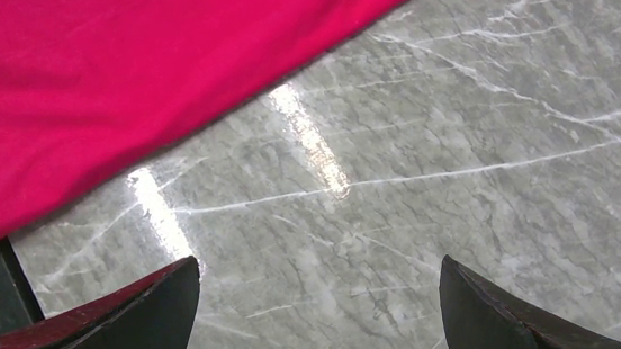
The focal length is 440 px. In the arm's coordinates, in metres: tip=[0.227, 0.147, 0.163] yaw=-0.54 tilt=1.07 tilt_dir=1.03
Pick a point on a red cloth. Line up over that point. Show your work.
Red cloth: pixel (102, 53)
Spot straight below the gripper: (326, 285)
Offset right in the picture ≈ -0.165 m
Offset up in the picture ≈ 0.167 m
Picture right, in the arm's axes = (cos(yaw), sin(yaw)) = (cos(-0.54), sin(-0.54)) = (0.858, -0.514)
Picture up, in the arm's axes = (-sin(yaw), cos(yaw)) = (0.514, 0.858)
Move = offset right * picture right + offset up * picture up = -0.165 * (0.858, -0.514) + 0.167 * (0.514, 0.858) = (-0.056, 0.228) m
Goal = tip + move = (0.227, 0.147) + (-0.056, 0.228) = (0.171, 0.375) m
Distance to move = sqrt((-0.056)^2 + 0.228^2) = 0.235 m
Already lined up (within 0.02 m)? 0.235 >= 0.02, so no
